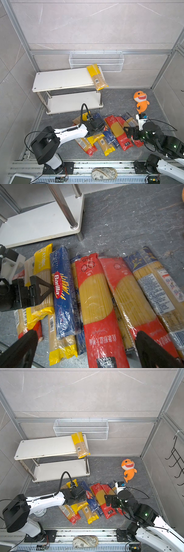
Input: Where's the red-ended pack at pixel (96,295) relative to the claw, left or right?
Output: Right.
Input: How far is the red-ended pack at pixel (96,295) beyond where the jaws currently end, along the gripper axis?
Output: 0.150 m.
